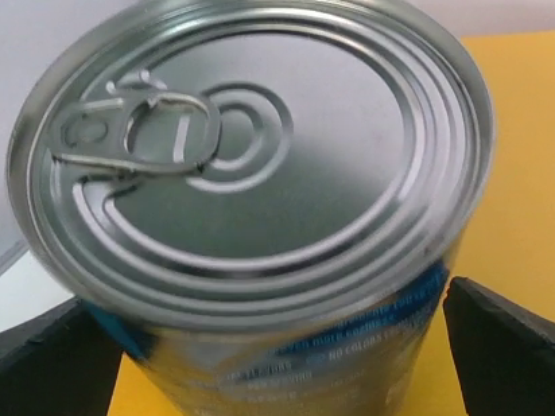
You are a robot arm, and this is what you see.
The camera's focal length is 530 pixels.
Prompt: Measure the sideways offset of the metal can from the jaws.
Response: Left 0.006 m.

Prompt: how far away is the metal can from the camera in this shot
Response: Around 0.092 m.

